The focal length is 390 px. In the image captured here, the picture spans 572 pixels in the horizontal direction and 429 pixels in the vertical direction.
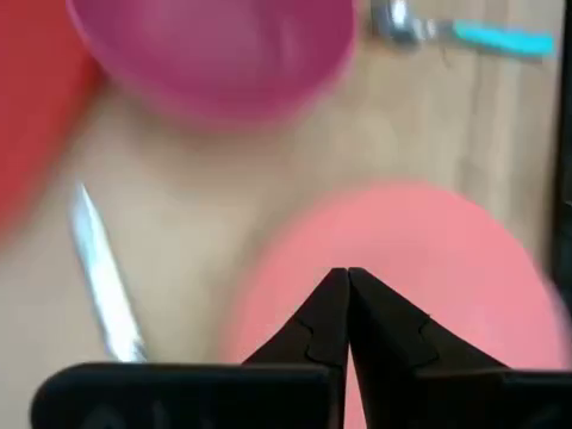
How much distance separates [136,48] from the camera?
22.1cm

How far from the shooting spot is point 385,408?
67 millimetres

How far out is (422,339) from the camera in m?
0.064

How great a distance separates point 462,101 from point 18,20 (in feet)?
1.090

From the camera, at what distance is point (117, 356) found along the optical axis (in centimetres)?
21.6

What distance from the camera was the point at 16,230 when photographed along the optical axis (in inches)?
8.52

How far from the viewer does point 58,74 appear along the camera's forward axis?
0.238 meters

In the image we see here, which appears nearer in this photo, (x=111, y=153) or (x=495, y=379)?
(x=495, y=379)

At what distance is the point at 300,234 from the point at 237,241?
43 millimetres

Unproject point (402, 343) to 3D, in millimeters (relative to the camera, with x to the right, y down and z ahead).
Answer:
(19, 21, 63)

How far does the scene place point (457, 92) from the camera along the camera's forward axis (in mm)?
333

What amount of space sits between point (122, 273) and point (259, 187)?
0.328ft

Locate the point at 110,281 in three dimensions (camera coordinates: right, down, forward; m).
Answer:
(-0.100, 0.038, 0.221)

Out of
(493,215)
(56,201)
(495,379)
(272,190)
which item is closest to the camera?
(495,379)

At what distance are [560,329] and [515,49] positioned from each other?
254 millimetres

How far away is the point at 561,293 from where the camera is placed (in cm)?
29.8

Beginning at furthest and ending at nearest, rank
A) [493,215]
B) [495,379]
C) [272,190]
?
1. [493,215]
2. [272,190]
3. [495,379]

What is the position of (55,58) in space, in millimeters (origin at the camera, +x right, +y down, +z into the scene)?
(-142, -96, 242)

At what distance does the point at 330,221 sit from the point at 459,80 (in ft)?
0.609

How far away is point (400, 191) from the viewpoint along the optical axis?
29.2 cm

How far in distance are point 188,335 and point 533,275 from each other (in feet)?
0.848

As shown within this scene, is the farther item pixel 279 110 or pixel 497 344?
pixel 497 344

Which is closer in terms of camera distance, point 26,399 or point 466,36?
point 26,399
